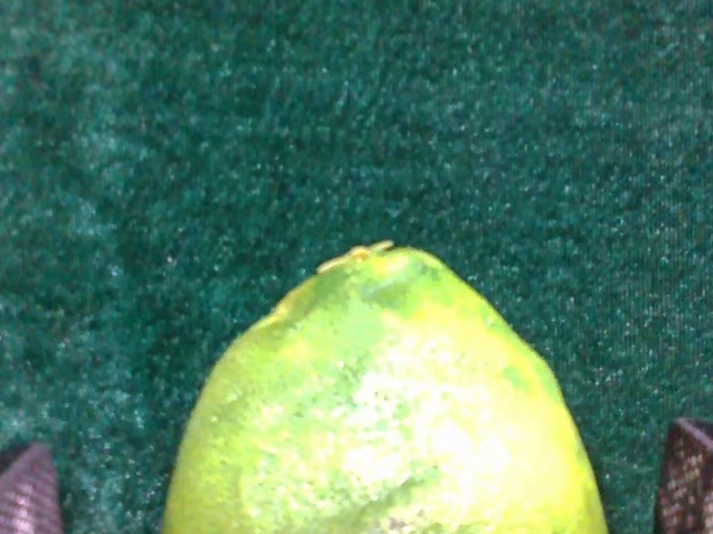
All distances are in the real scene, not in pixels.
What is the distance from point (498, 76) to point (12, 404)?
0.348 ft

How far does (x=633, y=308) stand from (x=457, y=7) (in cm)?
6.5

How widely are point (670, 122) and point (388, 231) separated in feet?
0.19

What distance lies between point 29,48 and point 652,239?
0.12 meters

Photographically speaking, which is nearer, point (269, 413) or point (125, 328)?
point (269, 413)

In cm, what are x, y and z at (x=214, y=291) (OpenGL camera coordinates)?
(-2.6, -0.4, -14.3)

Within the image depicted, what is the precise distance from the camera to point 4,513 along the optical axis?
0.301 ft

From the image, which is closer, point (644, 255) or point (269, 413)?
point (269, 413)

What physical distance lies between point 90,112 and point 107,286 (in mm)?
32

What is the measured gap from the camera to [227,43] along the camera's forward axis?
146 millimetres

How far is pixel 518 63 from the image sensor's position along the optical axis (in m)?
0.15

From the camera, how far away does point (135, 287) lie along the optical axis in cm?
14.2

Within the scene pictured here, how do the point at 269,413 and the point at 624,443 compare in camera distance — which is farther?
the point at 624,443

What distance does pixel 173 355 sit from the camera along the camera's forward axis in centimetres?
14.2

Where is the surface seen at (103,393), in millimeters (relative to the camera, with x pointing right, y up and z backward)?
(-45, -22, -141)

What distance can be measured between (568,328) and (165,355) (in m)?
0.07

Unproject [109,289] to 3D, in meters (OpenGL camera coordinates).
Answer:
(-0.044, -0.004, -0.142)

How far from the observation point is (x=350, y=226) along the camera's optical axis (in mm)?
146

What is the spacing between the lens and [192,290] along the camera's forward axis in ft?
0.47

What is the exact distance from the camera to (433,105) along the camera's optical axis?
0.15 metres

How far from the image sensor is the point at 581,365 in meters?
0.15
